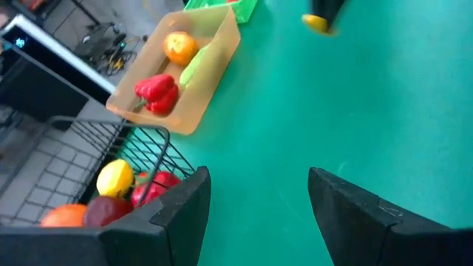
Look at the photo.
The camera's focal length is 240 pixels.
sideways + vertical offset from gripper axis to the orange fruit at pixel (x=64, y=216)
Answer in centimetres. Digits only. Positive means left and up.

(26.8, -17.8)

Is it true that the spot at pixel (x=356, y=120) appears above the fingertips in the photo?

yes

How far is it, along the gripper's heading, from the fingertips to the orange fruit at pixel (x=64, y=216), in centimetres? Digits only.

19.1

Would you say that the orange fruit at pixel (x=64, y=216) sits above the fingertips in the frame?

no

